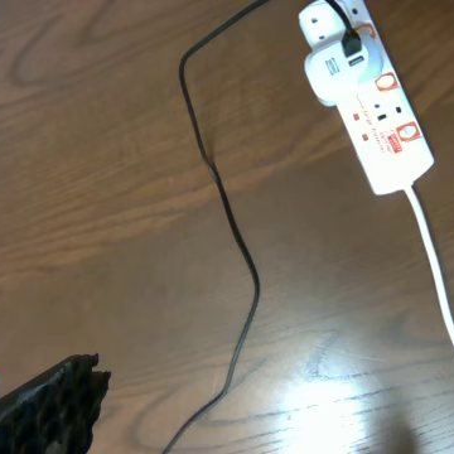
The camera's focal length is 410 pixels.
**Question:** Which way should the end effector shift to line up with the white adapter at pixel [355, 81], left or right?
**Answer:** right

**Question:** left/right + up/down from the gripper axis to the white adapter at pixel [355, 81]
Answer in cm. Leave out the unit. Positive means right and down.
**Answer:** [6.2, -3.6]

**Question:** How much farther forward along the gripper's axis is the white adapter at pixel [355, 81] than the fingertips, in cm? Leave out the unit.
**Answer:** 32.2

